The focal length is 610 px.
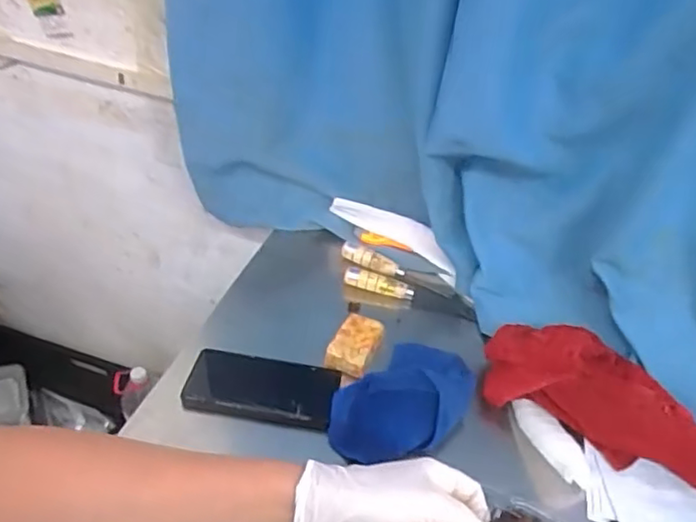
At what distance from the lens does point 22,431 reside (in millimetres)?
381

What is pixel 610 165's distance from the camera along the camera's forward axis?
670 millimetres

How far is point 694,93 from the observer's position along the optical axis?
1.861 ft

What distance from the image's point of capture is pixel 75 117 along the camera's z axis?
1095 millimetres

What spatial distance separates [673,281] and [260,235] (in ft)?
2.209

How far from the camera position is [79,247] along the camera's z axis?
1.306 meters

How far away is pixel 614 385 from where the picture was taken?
65.9 cm

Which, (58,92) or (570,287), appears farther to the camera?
(58,92)

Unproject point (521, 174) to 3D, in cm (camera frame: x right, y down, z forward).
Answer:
(21.1, -10.5, 73.0)

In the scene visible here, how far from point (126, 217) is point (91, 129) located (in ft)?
0.602

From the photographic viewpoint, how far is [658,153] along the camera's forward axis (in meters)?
0.632

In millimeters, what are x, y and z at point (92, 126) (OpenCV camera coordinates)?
(-448, -236, 1088)

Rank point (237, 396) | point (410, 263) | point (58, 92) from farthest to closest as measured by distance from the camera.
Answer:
point (58, 92), point (410, 263), point (237, 396)

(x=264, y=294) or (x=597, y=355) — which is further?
(x=264, y=294)

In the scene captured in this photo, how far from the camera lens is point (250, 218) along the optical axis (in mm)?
956

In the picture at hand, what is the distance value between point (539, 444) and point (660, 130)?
0.355 meters

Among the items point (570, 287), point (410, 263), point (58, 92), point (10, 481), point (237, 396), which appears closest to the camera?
point (10, 481)

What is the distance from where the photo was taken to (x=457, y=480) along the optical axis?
44.0 cm

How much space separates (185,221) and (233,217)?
209mm

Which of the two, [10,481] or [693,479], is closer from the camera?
[10,481]

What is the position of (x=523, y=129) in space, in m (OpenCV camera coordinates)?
(0.201, -0.151, 0.691)

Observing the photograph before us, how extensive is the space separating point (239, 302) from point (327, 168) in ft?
0.824

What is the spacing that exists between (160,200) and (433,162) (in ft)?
1.903
